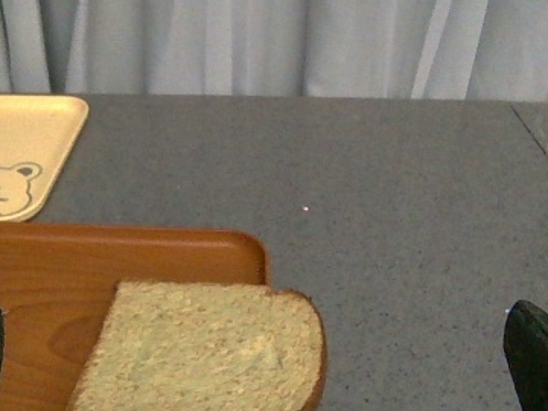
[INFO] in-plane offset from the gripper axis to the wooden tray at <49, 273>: left: 0.128 m / down: 0.224 m
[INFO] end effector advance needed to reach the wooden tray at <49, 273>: 0.290 m
